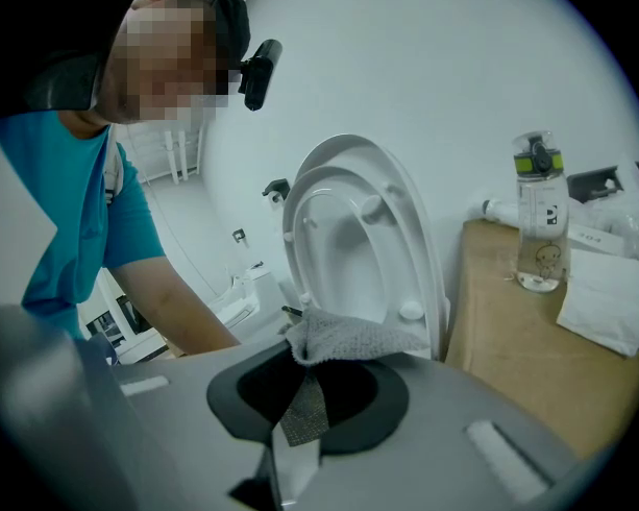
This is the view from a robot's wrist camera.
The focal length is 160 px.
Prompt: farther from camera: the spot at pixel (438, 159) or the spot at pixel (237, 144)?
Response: the spot at pixel (237, 144)

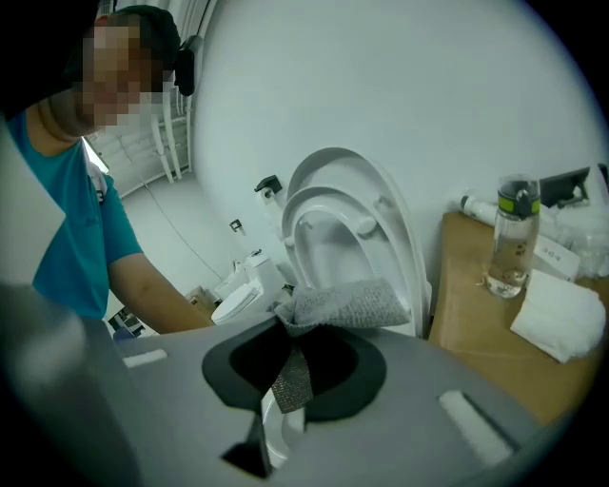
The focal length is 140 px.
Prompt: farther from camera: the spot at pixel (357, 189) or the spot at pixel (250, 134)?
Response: the spot at pixel (250, 134)

